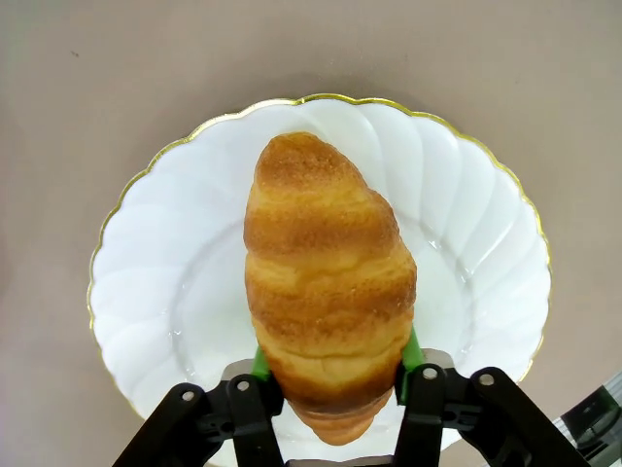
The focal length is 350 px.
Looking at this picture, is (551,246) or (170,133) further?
(551,246)

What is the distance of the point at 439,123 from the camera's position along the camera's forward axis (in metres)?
0.114

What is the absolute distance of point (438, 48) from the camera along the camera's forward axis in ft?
0.383

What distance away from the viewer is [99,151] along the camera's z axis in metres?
0.128

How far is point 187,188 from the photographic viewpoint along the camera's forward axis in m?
0.121

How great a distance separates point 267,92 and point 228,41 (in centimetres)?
2.5

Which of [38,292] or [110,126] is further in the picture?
[38,292]

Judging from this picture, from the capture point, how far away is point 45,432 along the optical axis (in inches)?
8.17

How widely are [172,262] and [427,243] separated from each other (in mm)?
102

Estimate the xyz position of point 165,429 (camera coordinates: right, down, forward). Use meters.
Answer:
(-0.040, 0.052, 0.081)

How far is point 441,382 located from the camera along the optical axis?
9.6 cm

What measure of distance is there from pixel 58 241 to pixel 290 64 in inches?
5.33

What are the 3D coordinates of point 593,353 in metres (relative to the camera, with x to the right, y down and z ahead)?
(0.203, 0.082, 0.186)

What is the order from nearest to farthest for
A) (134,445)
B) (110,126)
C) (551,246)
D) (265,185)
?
(134,445)
(265,185)
(110,126)
(551,246)

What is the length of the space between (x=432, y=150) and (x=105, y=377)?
211mm

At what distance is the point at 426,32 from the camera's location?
0.114 metres

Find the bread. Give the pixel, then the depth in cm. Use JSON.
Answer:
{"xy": [329, 282], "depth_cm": 10.3}

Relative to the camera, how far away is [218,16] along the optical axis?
0.110m
